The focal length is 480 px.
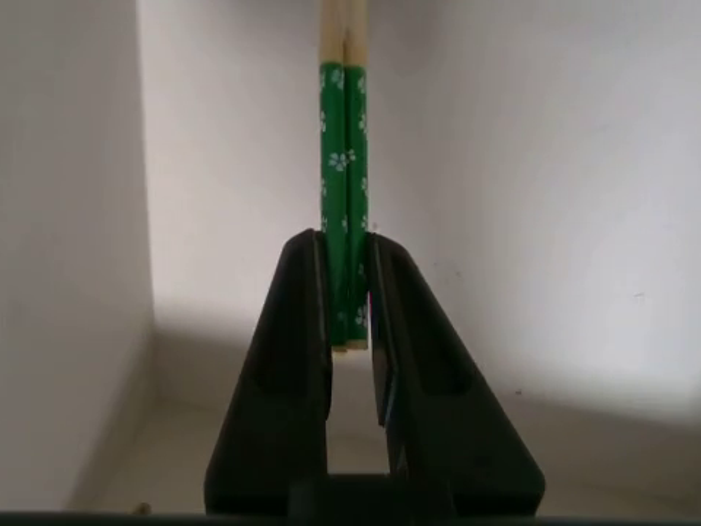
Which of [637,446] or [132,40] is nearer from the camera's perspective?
[132,40]

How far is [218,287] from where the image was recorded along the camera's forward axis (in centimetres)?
26.7

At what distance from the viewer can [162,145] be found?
9.21 inches

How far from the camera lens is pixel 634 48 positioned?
0.648 ft

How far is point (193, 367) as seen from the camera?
11.40 inches

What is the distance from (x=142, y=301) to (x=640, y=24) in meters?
0.265

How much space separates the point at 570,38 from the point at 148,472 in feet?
0.962

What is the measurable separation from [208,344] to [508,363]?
17.4 centimetres

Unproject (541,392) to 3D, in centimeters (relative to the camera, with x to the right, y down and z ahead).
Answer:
(10.7, 7.4, 28.1)

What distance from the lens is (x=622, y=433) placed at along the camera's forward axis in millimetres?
287

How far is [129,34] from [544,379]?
0.276 meters

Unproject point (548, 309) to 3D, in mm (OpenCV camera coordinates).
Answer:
(101, 24, 256)

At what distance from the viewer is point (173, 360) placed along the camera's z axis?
0.288 m

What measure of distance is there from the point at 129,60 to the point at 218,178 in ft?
0.220

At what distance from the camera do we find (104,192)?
0.695 feet

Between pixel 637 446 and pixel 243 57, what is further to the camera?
pixel 637 446

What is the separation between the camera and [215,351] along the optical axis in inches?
11.23

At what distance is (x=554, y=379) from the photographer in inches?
10.84

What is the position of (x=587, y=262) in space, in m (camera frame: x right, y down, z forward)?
(0.115, 0.000, 0.243)

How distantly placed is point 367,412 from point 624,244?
0.154 metres
